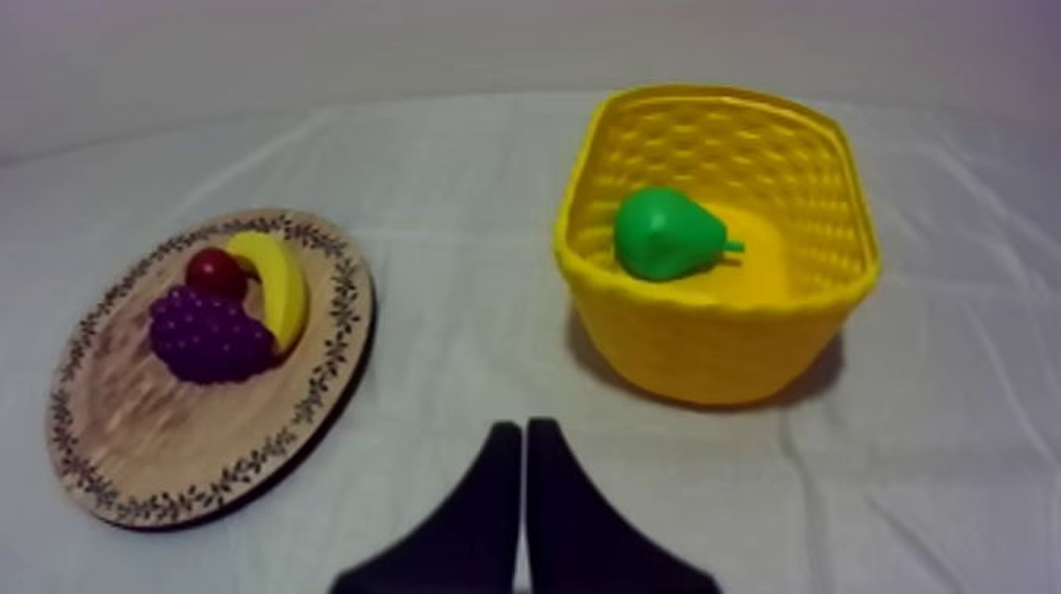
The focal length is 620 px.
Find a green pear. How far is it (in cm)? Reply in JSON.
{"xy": [670, 231], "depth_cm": 40.5}
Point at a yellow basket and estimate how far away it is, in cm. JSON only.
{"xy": [712, 340], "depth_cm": 29.4}
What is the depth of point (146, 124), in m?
0.672
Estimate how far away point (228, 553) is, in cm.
30.7
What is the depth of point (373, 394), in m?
0.382
